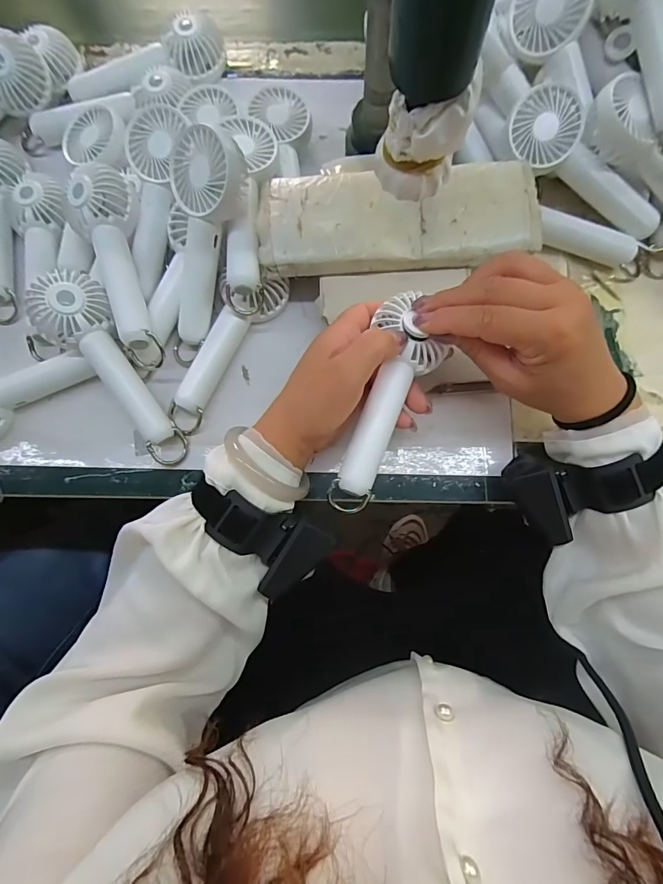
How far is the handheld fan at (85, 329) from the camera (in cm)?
32.8
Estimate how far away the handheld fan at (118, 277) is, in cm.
32.6
